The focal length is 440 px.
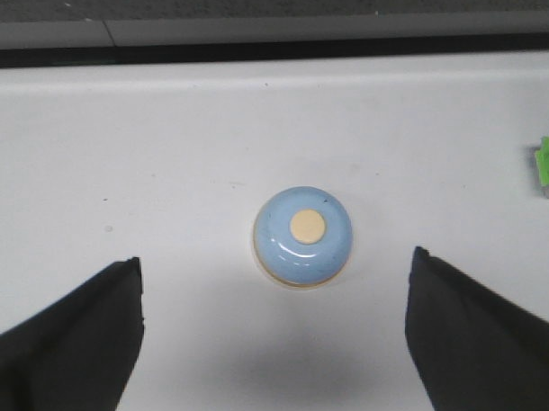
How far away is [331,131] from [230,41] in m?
0.096

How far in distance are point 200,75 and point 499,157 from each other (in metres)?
0.217

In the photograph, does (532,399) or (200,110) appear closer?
(532,399)

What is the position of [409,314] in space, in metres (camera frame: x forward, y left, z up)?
(0.111, -0.033, -0.027)

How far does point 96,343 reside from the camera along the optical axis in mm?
87

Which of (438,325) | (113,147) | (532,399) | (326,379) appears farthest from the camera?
(113,147)

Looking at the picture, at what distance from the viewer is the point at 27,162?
0.289 m

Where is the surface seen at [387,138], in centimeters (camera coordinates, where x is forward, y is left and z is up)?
(30.6, -7.9, 4.6)

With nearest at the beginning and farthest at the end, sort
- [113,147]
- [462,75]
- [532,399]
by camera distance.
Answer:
[532,399] < [113,147] < [462,75]

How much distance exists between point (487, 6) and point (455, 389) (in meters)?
0.251

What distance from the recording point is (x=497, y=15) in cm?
28.8

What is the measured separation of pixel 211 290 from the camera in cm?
27.5

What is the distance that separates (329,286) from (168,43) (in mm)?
200

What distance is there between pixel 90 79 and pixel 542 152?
1.002 feet

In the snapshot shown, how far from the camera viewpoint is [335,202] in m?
0.261

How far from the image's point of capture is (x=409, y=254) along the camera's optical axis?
0.287m

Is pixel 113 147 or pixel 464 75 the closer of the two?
pixel 113 147

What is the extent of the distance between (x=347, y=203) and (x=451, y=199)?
7.0cm

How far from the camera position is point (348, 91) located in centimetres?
31.4

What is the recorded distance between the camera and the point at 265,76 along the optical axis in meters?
0.314

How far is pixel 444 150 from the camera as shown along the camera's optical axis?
0.306 metres

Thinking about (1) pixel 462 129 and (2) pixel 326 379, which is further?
(1) pixel 462 129

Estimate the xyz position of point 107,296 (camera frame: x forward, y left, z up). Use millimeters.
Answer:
(92, 34, -19)
